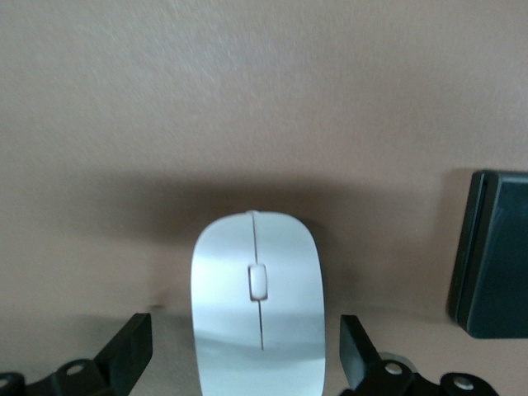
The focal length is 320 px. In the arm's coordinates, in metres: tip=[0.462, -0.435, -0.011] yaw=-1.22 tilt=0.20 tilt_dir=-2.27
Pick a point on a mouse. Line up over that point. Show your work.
Mouse: pixel (256, 304)
Spot straight below the gripper: (246, 322)
Offset right in the image: about 0.005 m
Offset up in the image: about 0.025 m
Image right, in the arm's axes = (cos(yaw), sin(yaw)) = (cos(-1.22), sin(-1.22)) = (0.344, -0.939)
Image up, in the arm's axes = (-sin(yaw), cos(yaw)) = (0.939, 0.344)
Move = offset right * image right + offset up * image up = 0.005 * (0.344, -0.939) + 0.025 * (0.939, 0.344) = (0.025, 0.004) m
New position = tip + move = (0.462, -0.435) + (0.025, 0.004) = (0.487, -0.431) m
Length of the move = sqrt(0.025^2 + 0.004^2) = 0.025 m
Lined up before the move (within 0.02 m)? 0.025 >= 0.02, so no
